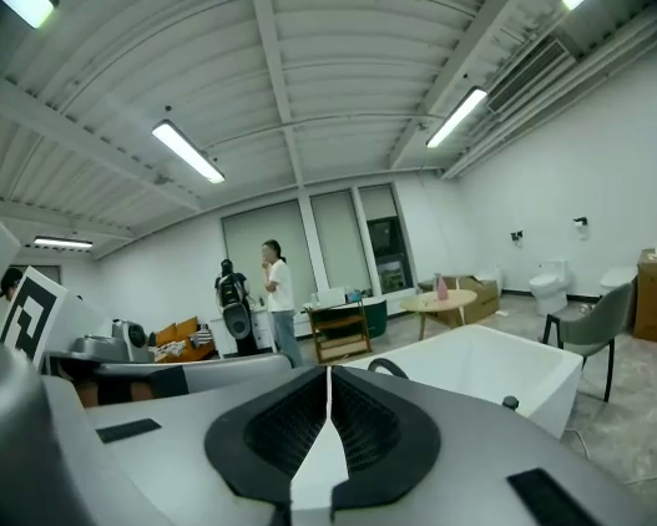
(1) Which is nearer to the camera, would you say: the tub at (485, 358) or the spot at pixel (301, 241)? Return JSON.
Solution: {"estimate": "tub at (485, 358)"}
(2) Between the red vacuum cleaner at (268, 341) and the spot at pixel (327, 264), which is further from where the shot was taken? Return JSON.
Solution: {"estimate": null}
